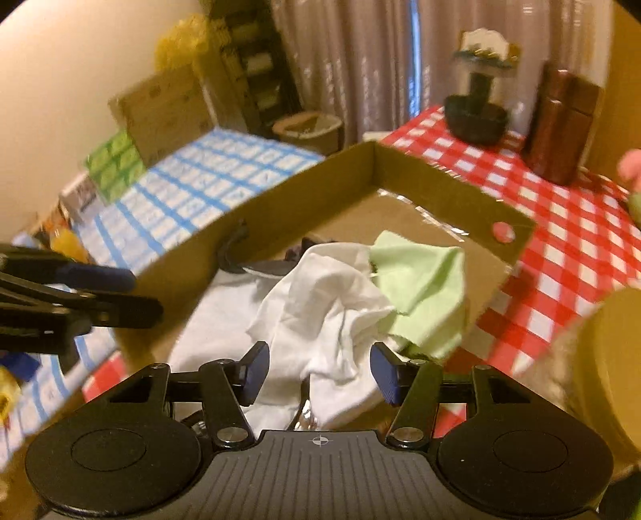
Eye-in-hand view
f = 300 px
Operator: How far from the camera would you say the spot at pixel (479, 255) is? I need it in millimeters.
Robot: 279 millimeters.
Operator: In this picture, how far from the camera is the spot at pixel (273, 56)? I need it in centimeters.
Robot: 167.6 centimeters.
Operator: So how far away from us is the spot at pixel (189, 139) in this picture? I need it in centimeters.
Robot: 126.1 centimeters.
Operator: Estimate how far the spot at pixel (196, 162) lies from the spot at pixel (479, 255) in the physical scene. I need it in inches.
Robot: 45.8 inches.
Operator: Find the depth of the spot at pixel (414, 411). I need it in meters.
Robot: 0.070 meters.
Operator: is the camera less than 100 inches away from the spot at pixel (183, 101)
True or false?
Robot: True.
